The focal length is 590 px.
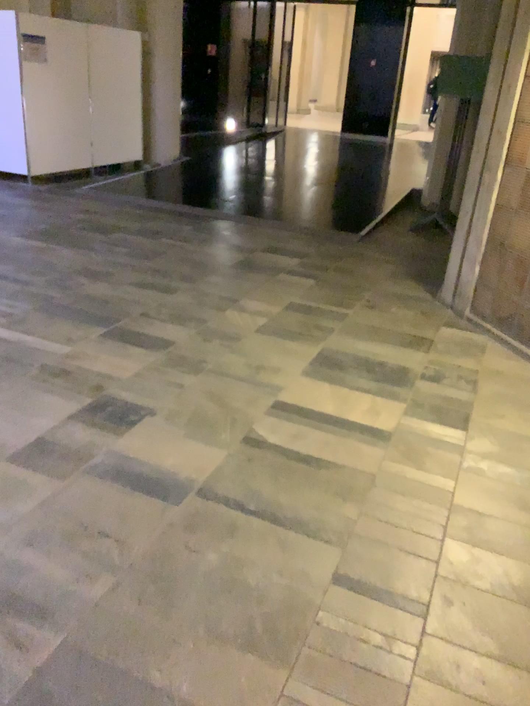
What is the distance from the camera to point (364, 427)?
279cm

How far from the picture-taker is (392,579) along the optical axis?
1932 millimetres

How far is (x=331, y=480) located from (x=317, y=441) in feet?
0.92

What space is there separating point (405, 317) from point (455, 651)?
2720 millimetres

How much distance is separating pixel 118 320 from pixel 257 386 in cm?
117

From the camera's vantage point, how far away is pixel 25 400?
2783 mm

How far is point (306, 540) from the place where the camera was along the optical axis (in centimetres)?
207

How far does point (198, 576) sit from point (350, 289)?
122 inches

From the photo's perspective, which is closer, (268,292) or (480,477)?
(480,477)

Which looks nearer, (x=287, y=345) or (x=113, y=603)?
(x=113, y=603)

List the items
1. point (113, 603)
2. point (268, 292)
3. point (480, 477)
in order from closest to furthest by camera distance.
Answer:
point (113, 603)
point (480, 477)
point (268, 292)

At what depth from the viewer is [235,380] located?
3119 millimetres

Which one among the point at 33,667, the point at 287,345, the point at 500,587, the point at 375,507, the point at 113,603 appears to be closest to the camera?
the point at 33,667

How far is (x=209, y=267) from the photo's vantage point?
16.0ft

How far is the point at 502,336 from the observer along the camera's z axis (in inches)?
151

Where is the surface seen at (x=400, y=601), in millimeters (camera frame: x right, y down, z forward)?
(426, 800, 1850)

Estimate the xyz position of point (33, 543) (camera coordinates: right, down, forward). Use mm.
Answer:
(-758, 651, 1944)

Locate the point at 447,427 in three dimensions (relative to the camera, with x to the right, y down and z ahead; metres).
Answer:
(0.88, 0.39, 2.83)

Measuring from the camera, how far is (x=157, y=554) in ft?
6.40

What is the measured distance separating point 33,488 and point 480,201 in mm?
3202

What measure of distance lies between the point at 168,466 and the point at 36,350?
1318 mm

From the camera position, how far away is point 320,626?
175 centimetres
